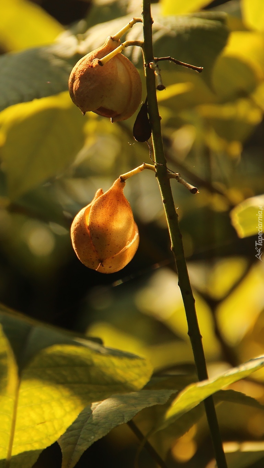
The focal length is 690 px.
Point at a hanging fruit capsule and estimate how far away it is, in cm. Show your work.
Position in the image: (105, 231)
Edges: (101, 272), (116, 180)
Span in pixels = sqrt((116 - 101)^2 + (272 - 180)^2) = 93 px
True span: about 4.0 cm
Depth = focal length * true span / span in pixels = 690 * 4.0 / 93 = 29.7 cm
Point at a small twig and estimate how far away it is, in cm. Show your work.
Position in the image: (180, 63)
Edges: (154, 57), (203, 69)
Span in pixels = sqrt((203 - 154)^2 + (69 - 57)^2) = 50 px
True span: about 2.0 cm
Depth = focal length * true span / span in pixels = 690 * 2.0 / 50 = 27.6 cm
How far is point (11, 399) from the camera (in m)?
0.35
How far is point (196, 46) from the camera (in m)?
0.38
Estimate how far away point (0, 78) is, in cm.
42.8
